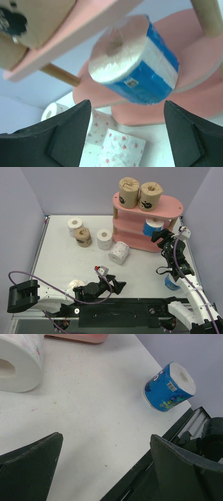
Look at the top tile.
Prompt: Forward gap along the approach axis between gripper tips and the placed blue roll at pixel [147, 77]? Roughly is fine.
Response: 5 centimetres

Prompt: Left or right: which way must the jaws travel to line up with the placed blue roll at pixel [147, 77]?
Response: right

